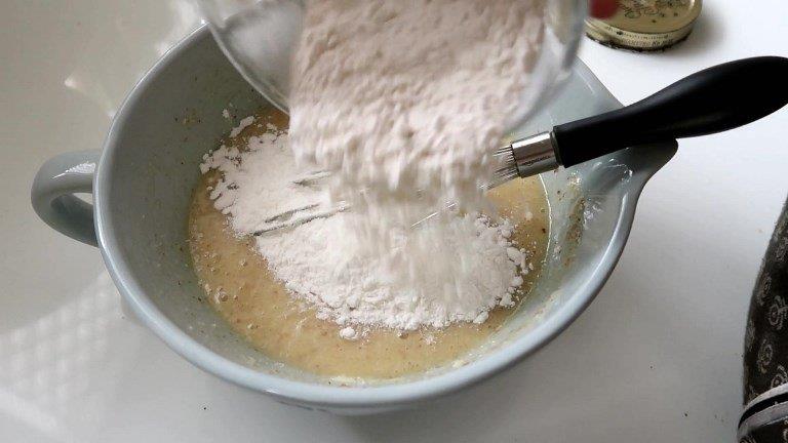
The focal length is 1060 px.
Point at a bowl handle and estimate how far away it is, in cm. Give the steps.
Pixel: (63, 195)
Edges: (65, 153), (69, 236)
Size in pixels = √((69 − 65)² + (236 − 153)²) = 83 px
Actual size ≈ 3.9 cm
Depth = focal length × actual size / size in pixels = 1060 × 3.9 / 83 = 49.8 cm
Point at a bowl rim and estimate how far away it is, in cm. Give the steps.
Pixel: (323, 390)
Edges: (102, 254), (569, 320)
Size in pixels = √((569 − 102)² + (320 − 254)²) = 472 px
Actual size ≈ 20.0 cm
Depth = focal length × actual size / size in pixels = 1060 × 20.0 / 472 = 44.9 cm
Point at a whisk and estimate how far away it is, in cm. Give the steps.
Pixel: (625, 126)
Edges: (255, 233), (785, 81)
Size in pixels = √((785 − 255)² + (233 − 81)²) = 551 px
Actual size ≈ 24.3 cm
Depth = focal length × actual size / size in pixels = 1060 × 24.3 / 551 = 46.7 cm
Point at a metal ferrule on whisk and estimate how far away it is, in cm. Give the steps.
Pixel: (525, 159)
Edges: (486, 186), (553, 145)
Size in pixels = √((553 − 486)² + (186 − 145)²) = 79 px
Actual size ≈ 3.6 cm
Depth = focal length × actual size / size in pixels = 1060 × 3.6 / 79 = 48.3 cm
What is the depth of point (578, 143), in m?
0.475
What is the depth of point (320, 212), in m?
0.562
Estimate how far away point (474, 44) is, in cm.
47.2
